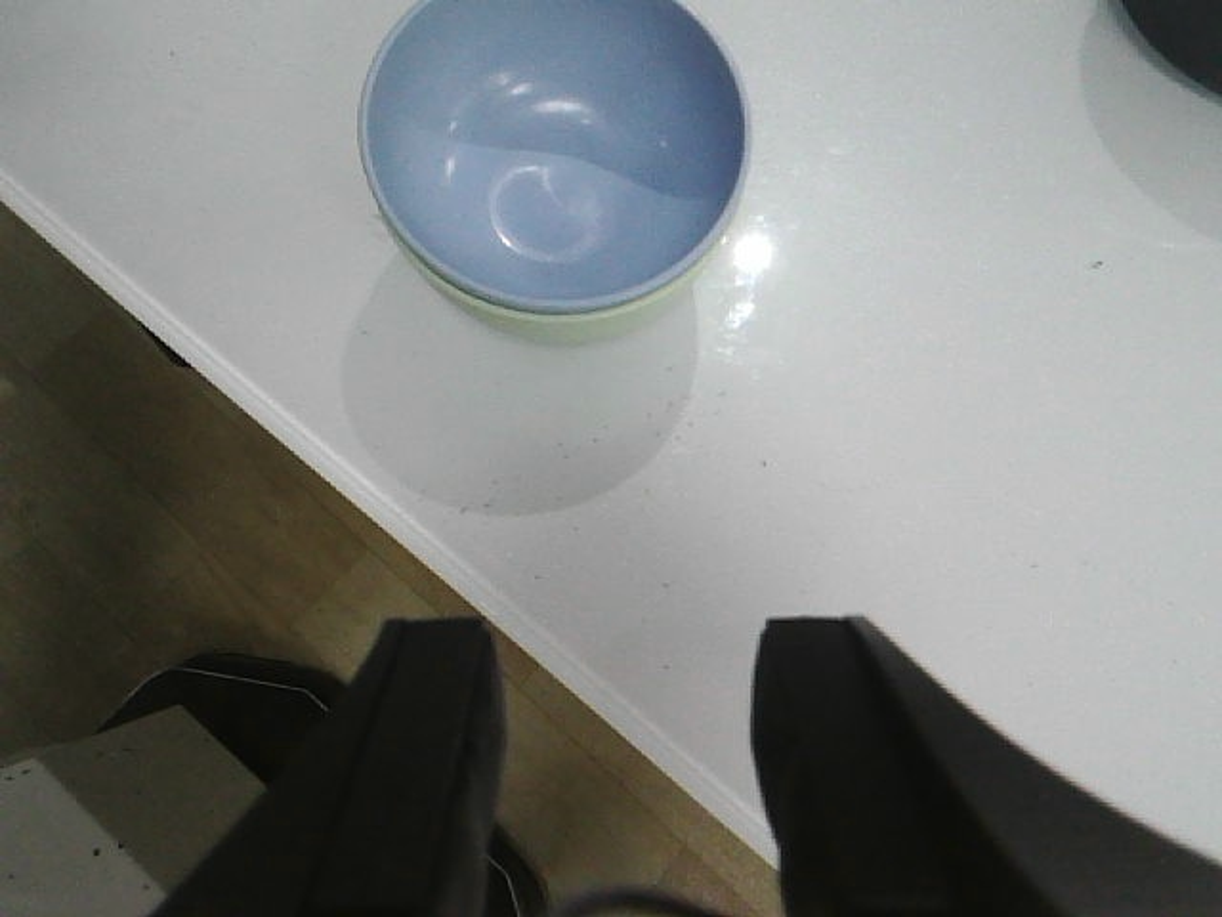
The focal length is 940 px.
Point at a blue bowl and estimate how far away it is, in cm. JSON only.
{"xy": [554, 144], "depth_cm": 38.4}
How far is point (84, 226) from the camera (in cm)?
39.5
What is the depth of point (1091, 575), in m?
0.35
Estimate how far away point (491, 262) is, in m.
0.36
